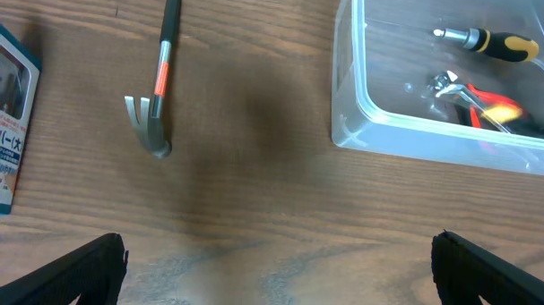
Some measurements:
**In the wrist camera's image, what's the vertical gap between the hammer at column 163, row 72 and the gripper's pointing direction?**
1.8 cm up.

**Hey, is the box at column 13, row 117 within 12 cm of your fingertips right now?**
Nope.

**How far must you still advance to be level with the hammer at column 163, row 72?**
17.8 cm.

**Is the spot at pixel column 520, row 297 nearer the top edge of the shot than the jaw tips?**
Nope.

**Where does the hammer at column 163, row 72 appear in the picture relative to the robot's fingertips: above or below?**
Above.

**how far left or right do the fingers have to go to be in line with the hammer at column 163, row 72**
10.7 cm to the left.

